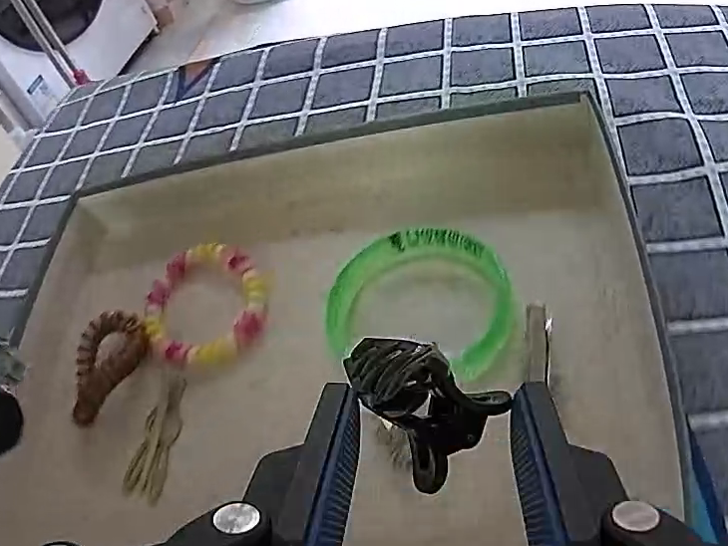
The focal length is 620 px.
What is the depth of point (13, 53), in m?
1.21
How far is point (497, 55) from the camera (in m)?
0.35
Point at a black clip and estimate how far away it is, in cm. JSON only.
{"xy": [419, 392], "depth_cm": 12.5}
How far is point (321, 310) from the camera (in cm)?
26.4
